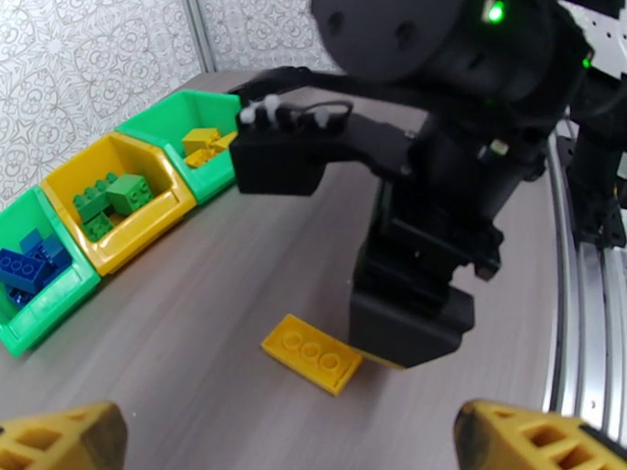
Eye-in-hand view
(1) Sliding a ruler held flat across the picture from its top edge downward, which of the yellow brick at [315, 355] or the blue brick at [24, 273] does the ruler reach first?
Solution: The blue brick
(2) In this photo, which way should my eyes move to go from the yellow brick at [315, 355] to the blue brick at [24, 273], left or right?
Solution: Left
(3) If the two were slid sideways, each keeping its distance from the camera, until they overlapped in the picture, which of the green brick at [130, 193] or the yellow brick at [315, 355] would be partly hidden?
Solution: The green brick
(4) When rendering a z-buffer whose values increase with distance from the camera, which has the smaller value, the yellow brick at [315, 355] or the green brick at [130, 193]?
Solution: The yellow brick
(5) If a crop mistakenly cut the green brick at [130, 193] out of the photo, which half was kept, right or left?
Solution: Right
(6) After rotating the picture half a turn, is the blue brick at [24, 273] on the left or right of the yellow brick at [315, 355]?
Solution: Right
